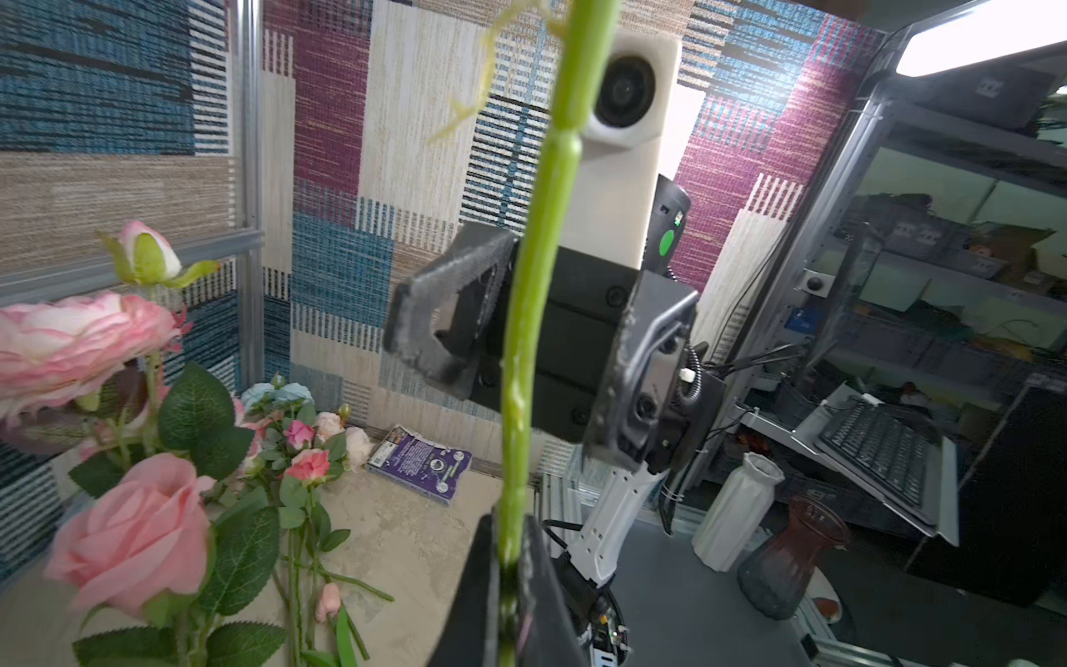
I'd like the real length of the vase seen at <746, 496>, please. [centimetres] A rough figure will do. Tell me briefly.
Answer:
24 cm.
Teleop here, how wide is the purple card so I can set the jaws (centimetres)? A rough figure will do. Answer in a sentence.
Answer:
I'd estimate 11 cm.
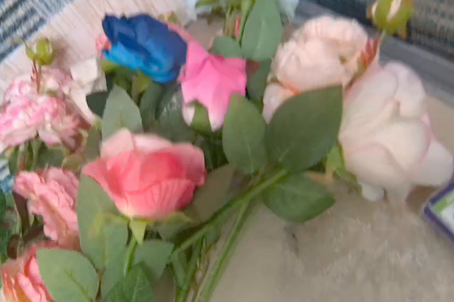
I'd like the real length of the pink bloom seen at <149, 172>, please. [centimetres] A rough figure will do. Tell me briefly.
Answer:
7 cm.
Teleop here, how wide is the pink bloom seen at <149, 172> so I can set the jaws (centimetres)? A rough figure will do. Answer in a sentence.
Answer:
I'd estimate 5 cm.
